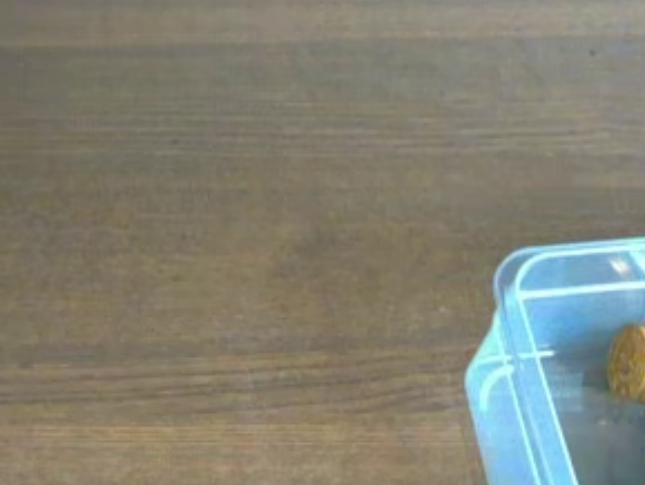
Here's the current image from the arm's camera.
**Which object has the greater depth, the surface at (355, 164) or the surface at (235, 443)?**
the surface at (355, 164)

**Which object has the greater depth, the surface at (561, 112) or the surface at (422, 403)?**
the surface at (561, 112)

**Tell me the distance from the camera to the surface at (248, 372).**
38.3 centimetres

**Camera-to-surface at (206, 206) range?**
43.7 centimetres

**Q: distance between the surface at (561, 112) and the surface at (422, 403)?**
23.2 centimetres

**Measure how far the surface at (206, 206) and the surface at (355, 164) are from each other.**
9.9 centimetres

